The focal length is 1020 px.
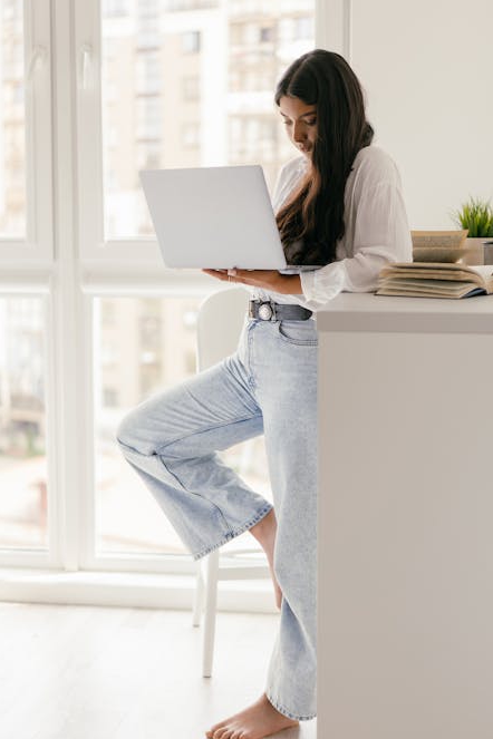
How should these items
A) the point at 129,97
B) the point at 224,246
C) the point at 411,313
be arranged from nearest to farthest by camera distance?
the point at 411,313, the point at 224,246, the point at 129,97

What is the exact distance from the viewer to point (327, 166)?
1935 millimetres

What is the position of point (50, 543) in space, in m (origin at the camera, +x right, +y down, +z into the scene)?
(-0.57, 0.51, 3.01)

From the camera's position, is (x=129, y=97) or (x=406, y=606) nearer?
(x=406, y=606)

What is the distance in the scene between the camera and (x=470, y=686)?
1440 mm

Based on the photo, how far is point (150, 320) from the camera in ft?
9.64

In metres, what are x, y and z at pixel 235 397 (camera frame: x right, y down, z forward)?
(-0.02, 0.06, 2.15)

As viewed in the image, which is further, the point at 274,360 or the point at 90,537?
the point at 90,537

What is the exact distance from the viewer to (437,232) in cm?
202

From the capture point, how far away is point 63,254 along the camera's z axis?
290cm

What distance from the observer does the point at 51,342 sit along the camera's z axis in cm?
294

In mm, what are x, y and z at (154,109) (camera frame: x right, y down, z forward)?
(-258, -728, 2858)

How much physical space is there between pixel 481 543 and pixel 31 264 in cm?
186

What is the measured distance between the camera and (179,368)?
2948 mm

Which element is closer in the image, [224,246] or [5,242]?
[224,246]

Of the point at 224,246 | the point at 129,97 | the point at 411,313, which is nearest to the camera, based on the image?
the point at 411,313

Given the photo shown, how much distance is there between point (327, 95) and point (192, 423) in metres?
0.74

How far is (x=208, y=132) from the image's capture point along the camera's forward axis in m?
2.84

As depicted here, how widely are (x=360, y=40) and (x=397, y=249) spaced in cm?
92

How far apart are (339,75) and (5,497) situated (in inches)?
68.7

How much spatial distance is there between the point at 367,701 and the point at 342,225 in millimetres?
891

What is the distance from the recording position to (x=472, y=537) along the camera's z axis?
1415mm

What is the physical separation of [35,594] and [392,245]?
162 cm
